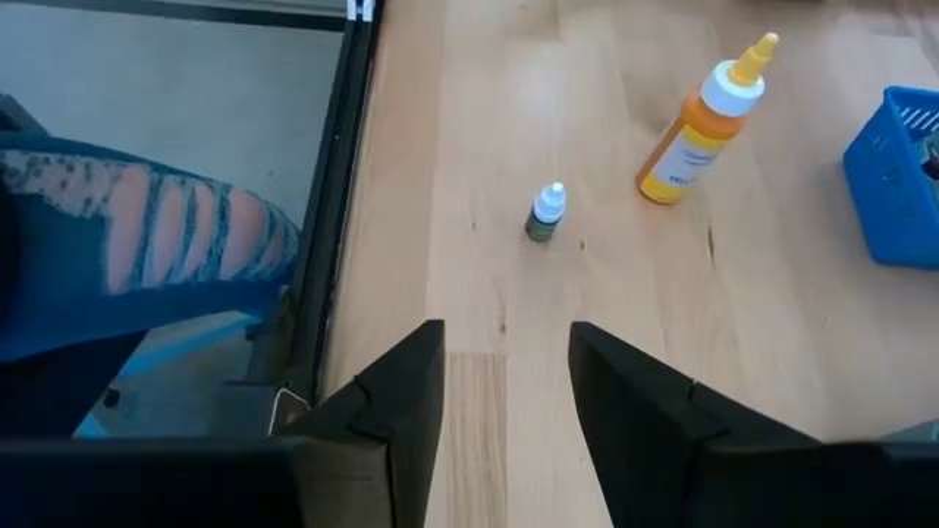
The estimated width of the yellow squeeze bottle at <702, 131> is 3 cm.
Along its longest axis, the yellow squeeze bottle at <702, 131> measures 11 cm.
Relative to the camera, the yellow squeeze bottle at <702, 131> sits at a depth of 26 cm.
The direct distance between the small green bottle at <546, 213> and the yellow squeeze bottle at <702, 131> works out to 10 cm.
